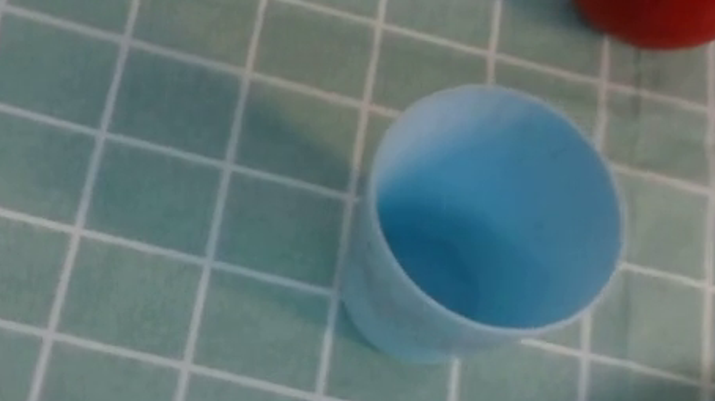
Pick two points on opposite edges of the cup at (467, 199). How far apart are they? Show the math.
True size ≈ 8.4 cm
Opposite edges: (441, 91), (503, 341)
Size in pixels = √((503 - 441)² + (341 - 91)²) = 258 px
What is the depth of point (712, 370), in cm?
38.9
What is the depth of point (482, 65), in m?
0.437
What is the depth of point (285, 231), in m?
0.390
